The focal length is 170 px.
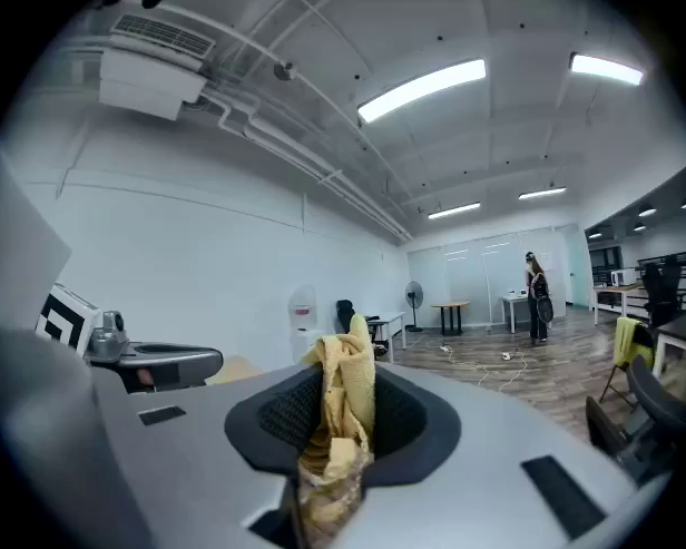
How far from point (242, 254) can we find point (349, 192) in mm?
1947

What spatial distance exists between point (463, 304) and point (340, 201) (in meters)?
3.696

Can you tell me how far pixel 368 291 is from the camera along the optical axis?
344.5 cm

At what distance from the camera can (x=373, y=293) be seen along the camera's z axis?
3.616 m

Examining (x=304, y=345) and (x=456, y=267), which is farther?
(x=456, y=267)

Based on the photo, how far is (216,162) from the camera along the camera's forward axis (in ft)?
4.693

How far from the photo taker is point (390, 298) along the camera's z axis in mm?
4253

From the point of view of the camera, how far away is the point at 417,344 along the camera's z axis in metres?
3.250

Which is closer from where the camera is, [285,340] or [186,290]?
[186,290]

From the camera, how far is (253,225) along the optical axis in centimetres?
175.2

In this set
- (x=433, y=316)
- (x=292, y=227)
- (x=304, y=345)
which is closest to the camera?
(x=304, y=345)

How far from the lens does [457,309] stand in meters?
3.845

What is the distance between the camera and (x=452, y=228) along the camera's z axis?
4.287m

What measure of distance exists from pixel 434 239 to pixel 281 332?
4709 mm

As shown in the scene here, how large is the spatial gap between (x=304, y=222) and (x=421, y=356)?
115.48 inches

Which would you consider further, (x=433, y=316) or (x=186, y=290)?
(x=433, y=316)

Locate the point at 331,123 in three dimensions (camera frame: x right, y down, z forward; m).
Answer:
(-0.190, -2.463, 2.218)

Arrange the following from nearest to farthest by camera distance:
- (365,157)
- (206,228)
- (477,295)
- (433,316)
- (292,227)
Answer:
(206,228)
(292,227)
(365,157)
(477,295)
(433,316)

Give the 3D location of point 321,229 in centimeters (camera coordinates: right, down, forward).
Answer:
(-34.6, -71.1, 264.0)

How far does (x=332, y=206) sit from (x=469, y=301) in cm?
413.9

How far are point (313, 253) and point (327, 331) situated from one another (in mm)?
1160

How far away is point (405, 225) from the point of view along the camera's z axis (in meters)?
4.941

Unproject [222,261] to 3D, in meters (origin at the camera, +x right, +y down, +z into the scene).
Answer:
(-1.169, -0.133, 1.436)
